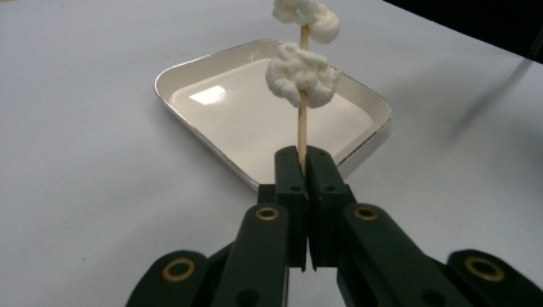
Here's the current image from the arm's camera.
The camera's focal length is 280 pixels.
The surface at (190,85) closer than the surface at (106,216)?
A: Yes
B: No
B
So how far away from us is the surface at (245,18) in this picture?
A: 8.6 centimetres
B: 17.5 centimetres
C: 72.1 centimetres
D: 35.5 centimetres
D
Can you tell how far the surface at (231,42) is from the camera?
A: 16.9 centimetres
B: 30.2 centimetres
B
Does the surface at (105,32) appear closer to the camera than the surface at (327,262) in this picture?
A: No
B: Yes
A
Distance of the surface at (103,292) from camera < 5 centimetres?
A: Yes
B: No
B
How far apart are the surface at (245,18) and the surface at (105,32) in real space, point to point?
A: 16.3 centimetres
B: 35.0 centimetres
A
